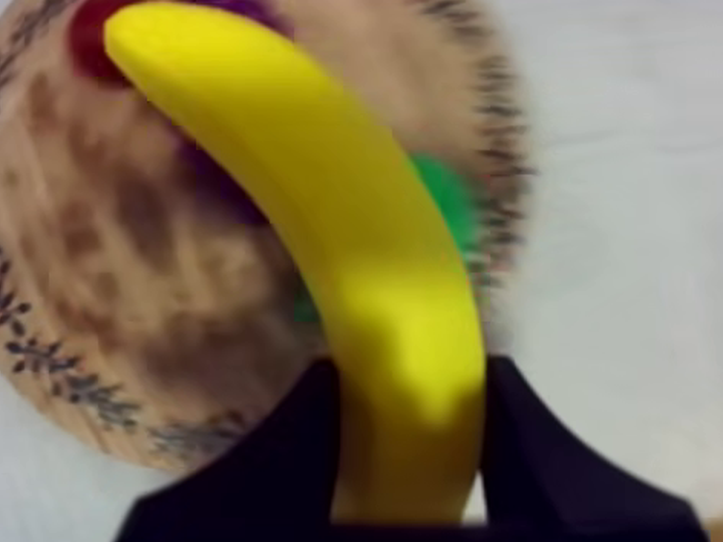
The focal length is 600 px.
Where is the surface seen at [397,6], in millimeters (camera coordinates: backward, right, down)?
(-287, 16, -137)

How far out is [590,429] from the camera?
0.30m

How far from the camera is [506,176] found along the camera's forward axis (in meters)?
0.28

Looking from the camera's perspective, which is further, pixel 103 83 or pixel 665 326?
pixel 665 326

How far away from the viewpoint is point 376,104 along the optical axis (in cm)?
28.6

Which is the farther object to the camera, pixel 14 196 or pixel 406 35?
pixel 406 35

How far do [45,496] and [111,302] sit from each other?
106mm

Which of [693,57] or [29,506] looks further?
[693,57]

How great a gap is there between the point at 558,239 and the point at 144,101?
0.727ft

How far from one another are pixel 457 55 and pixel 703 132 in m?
0.17

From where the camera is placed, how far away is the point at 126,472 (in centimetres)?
26.0

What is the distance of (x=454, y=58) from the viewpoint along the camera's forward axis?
11.37 inches

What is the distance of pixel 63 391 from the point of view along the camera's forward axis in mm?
252

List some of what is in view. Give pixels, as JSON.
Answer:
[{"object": "banana", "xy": [362, 270]}]

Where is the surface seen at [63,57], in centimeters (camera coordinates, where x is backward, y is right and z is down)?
(-26.2, -15.4, -10.7)

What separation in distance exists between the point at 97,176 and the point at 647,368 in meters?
0.31

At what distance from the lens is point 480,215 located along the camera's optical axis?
283 millimetres

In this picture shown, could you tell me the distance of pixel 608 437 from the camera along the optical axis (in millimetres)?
299
